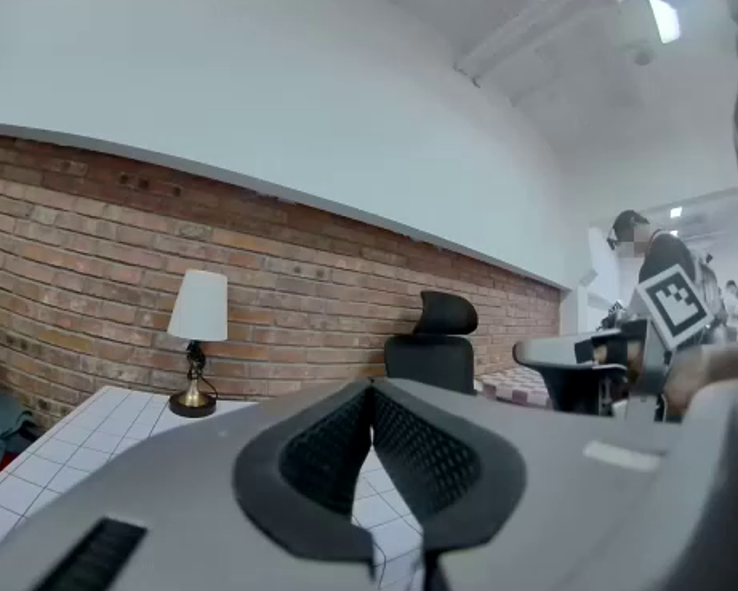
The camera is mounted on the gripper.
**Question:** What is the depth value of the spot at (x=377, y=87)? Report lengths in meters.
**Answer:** 0.861

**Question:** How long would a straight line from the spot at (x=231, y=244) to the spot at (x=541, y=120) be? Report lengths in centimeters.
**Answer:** 303.5

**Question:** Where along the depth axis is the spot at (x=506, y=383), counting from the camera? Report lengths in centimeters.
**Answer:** 120.2

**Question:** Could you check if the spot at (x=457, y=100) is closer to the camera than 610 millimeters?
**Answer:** nope

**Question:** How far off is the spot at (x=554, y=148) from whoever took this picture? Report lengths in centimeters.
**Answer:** 216.8

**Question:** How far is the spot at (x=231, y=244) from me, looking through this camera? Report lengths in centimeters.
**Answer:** 71.2

